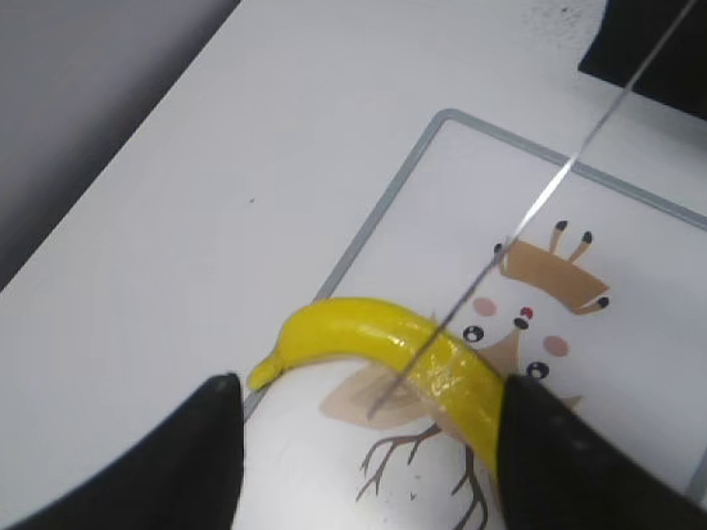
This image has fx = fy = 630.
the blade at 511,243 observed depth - 35.0 cm
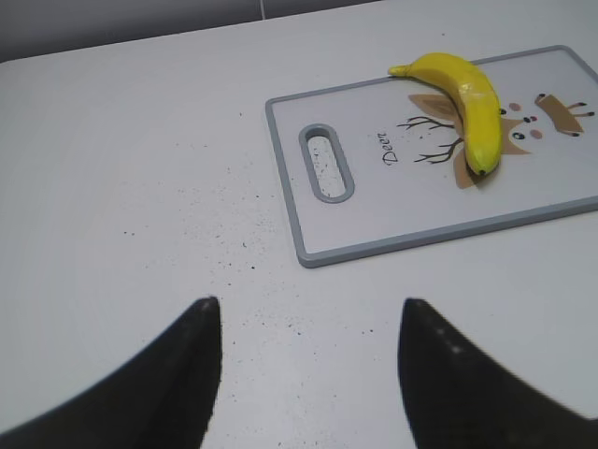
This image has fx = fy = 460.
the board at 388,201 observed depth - 41.4 cm
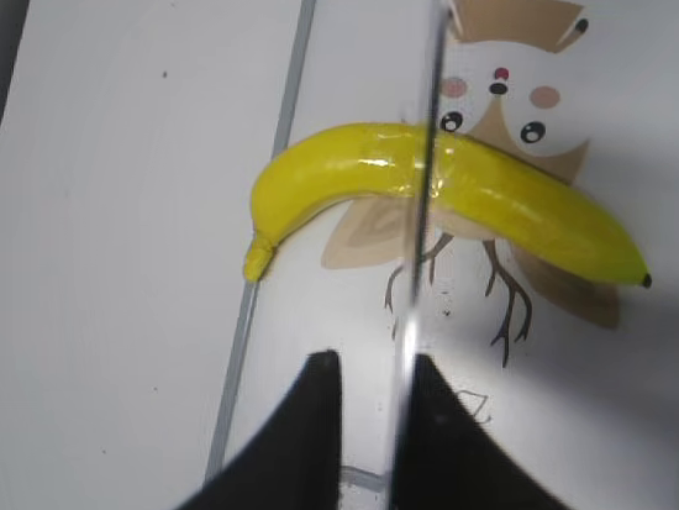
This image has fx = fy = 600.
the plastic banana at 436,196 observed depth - 26.3 cm
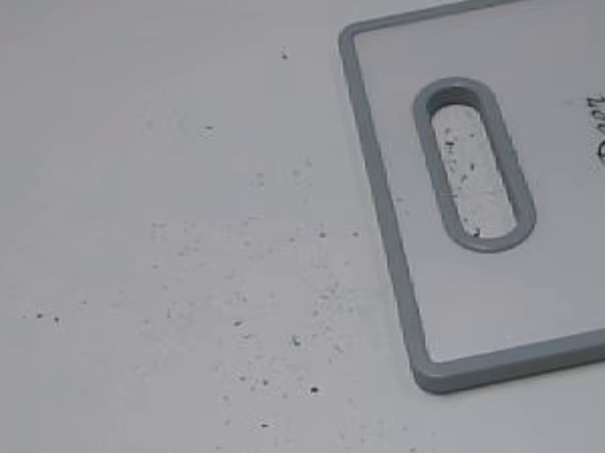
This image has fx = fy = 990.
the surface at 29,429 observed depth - 39.7 cm
